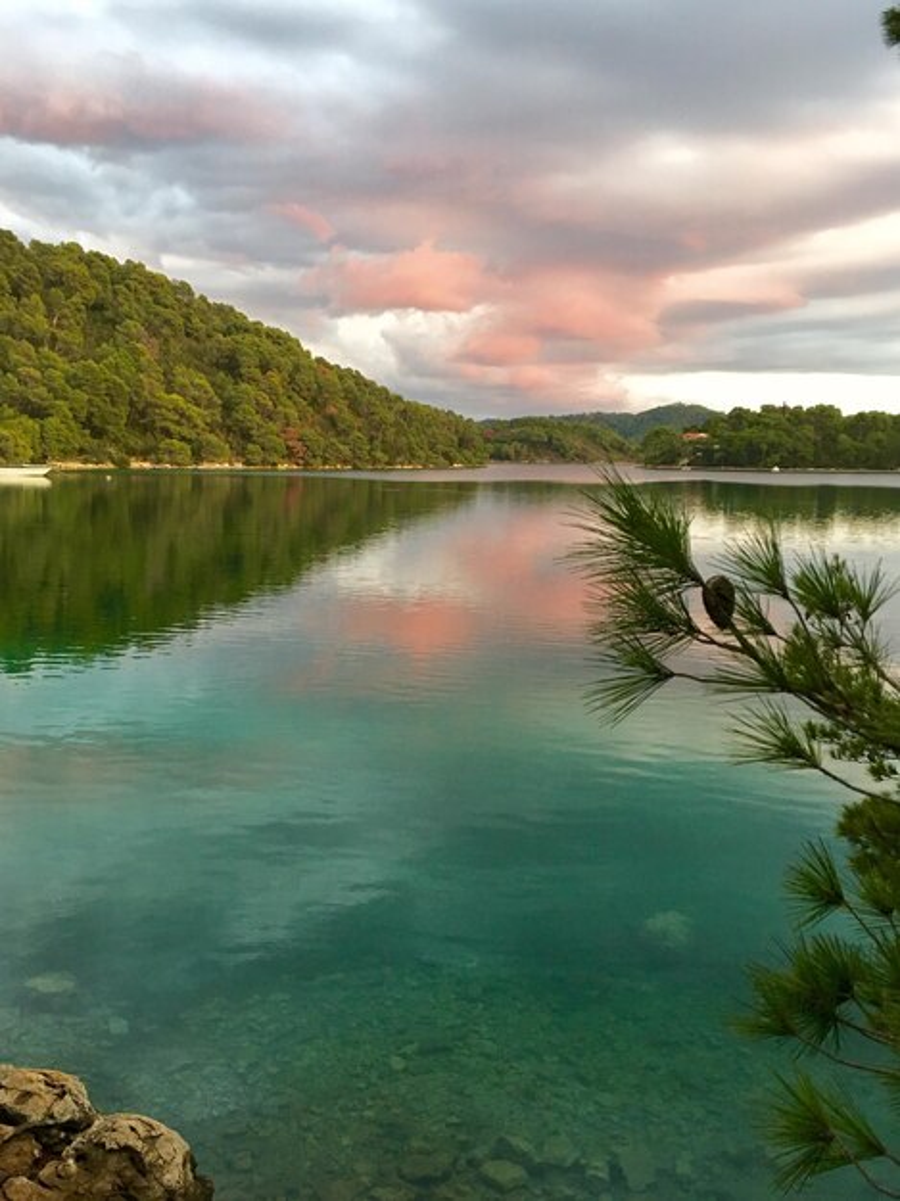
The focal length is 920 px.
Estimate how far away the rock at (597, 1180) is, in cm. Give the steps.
Opposite edges: (595, 1159), (599, 1200)
Actual span ≈ 36.5 cm
Span in pixels = √((599 - 595)² + (1200 - 1159)²) = 41 px
Distance = focal length × actual span / span in pixels = 920 × 36.5 / 41 = 819.0 cm
